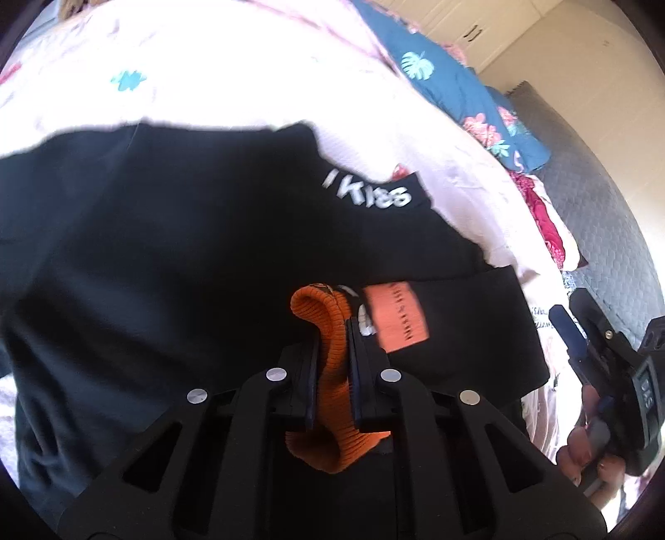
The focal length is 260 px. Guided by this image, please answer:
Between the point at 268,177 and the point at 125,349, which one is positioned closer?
the point at 125,349

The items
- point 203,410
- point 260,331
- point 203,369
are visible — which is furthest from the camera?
point 260,331

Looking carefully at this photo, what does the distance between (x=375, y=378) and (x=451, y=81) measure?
3.182 ft

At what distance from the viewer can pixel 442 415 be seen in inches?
2.42

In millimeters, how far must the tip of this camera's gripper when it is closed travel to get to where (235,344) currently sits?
50

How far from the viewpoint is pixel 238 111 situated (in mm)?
181

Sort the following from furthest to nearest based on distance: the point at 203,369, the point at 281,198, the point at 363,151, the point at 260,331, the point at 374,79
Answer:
the point at 374,79 → the point at 363,151 → the point at 281,198 → the point at 260,331 → the point at 203,369

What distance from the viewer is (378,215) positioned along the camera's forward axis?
8.17 inches

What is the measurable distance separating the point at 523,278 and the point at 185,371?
49.9cm

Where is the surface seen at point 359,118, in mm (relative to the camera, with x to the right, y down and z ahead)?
(35, -187, 288)

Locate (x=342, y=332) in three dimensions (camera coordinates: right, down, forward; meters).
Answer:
(0.004, 0.028, 0.105)

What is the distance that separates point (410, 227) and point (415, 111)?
353mm

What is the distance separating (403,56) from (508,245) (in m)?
0.70

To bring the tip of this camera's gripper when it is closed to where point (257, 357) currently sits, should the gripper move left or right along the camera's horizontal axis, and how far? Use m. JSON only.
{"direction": "left", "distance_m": 0.035}

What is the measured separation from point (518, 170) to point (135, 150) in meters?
1.37

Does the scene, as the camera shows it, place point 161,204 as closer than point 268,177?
Yes

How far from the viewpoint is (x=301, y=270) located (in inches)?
5.69

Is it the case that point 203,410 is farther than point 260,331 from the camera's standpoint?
No

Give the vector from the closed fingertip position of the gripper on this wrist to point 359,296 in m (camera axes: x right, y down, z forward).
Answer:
(0.017, -0.015, 0.028)

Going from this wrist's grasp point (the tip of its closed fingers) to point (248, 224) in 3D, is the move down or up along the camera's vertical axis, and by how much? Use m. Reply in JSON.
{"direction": "up", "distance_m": 0.058}

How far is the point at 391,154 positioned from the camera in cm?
28.7

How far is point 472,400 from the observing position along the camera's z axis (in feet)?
0.20

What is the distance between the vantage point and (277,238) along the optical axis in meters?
0.14

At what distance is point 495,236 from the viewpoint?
372mm

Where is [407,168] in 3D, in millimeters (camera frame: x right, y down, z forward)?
(94, -119, 294)

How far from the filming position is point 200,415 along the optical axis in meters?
0.06

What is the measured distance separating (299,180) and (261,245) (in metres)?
0.06
